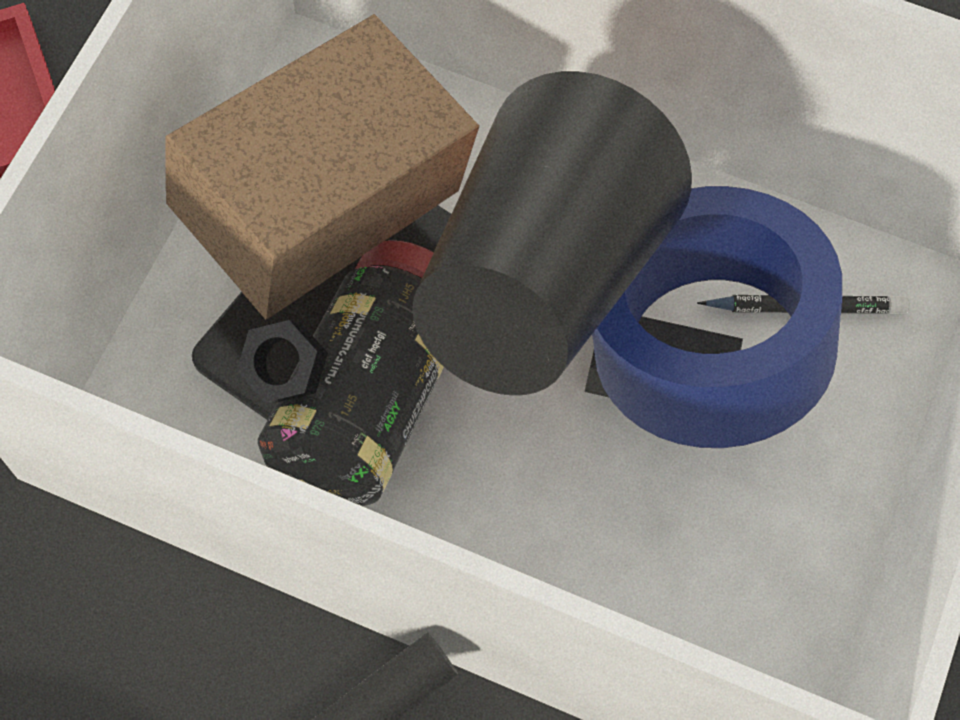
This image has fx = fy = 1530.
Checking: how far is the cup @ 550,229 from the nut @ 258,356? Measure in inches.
~6.5 in
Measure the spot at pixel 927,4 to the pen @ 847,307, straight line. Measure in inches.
My estimate is 7.9 in.
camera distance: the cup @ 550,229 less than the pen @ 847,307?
Yes
